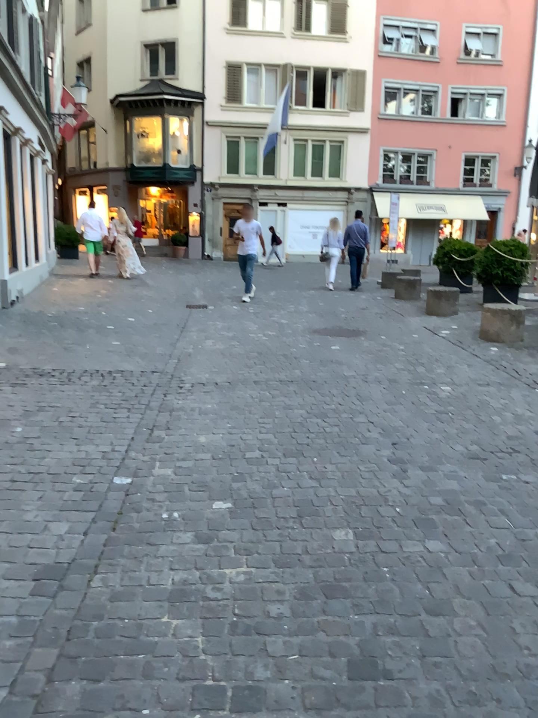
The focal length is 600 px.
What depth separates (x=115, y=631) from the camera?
193cm

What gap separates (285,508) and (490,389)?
2.85m

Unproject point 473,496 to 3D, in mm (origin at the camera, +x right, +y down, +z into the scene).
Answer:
(1007, 711, 2924)

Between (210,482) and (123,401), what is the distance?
1.56 meters

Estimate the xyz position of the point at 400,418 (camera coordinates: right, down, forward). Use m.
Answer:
(0.92, 0.46, 4.14)

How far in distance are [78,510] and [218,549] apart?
2.44 ft

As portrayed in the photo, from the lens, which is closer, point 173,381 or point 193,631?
point 193,631

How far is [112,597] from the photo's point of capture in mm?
2098

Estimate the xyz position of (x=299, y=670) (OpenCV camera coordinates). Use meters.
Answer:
(0.09, 0.93, 1.75)

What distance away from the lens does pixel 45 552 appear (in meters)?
2.38

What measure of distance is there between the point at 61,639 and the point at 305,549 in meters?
0.96

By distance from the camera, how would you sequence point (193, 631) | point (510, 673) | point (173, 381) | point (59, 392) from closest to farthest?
point (510, 673), point (193, 631), point (59, 392), point (173, 381)

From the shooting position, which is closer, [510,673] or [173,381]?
[510,673]

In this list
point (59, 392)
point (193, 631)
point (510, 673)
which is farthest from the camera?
point (59, 392)

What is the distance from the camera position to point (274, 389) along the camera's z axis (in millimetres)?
4746

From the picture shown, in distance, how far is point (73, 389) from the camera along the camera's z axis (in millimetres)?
4605

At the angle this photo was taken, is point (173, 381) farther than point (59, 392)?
Yes

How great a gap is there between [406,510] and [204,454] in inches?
47.7

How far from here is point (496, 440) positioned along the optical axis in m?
3.75

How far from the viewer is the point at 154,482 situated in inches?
120

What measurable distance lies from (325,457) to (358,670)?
66.0 inches

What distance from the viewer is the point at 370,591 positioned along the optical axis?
213 centimetres

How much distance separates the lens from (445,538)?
8.24 feet
